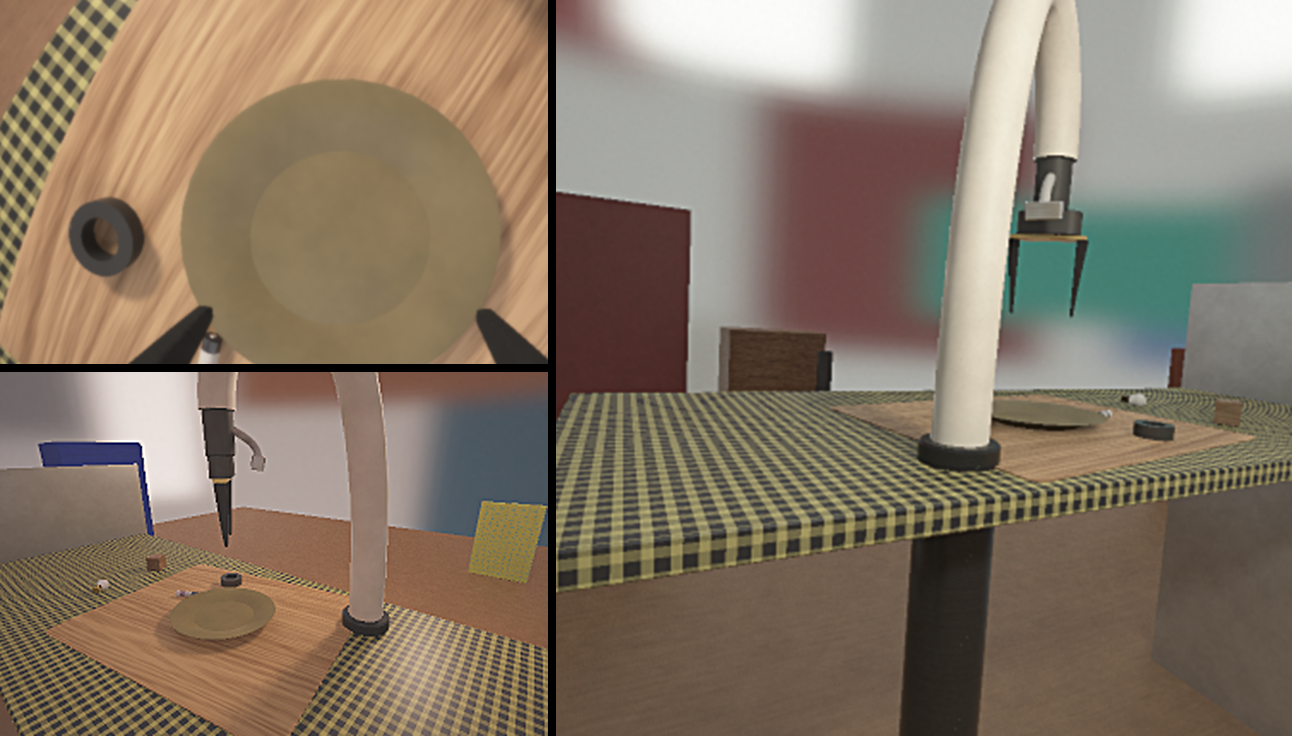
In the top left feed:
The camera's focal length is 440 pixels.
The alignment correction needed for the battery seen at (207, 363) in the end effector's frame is 0.099 meters left and 0.113 meters down.
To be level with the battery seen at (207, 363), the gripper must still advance 0.145 meters.
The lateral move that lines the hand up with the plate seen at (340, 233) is 0.003 meters left.
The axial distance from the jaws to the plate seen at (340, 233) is 0.158 meters.
